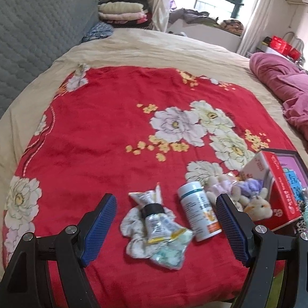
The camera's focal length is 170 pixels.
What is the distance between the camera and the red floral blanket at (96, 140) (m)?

The depth is 0.359 meters.

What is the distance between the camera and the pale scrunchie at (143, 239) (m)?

The depth is 0.224 meters.

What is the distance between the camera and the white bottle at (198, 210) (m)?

The depth is 0.270 meters.

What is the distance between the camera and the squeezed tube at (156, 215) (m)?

The depth is 0.239 meters.

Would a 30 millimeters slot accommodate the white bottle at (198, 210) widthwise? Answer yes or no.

No.

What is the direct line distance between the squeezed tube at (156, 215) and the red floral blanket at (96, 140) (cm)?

Around 22.8 centimeters, point to point.

